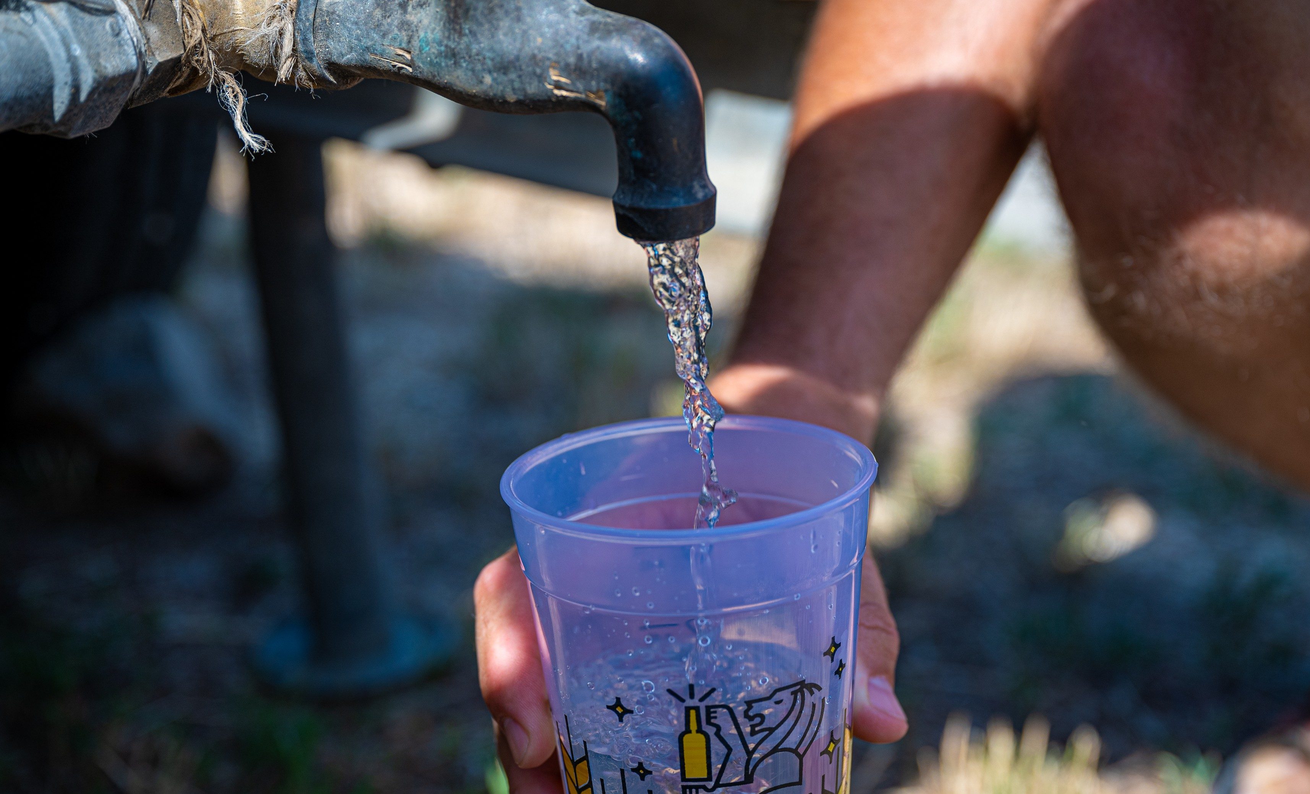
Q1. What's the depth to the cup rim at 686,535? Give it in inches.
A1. Approx. 16.4 in.

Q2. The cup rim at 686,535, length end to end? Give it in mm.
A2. Approx. 100 mm.

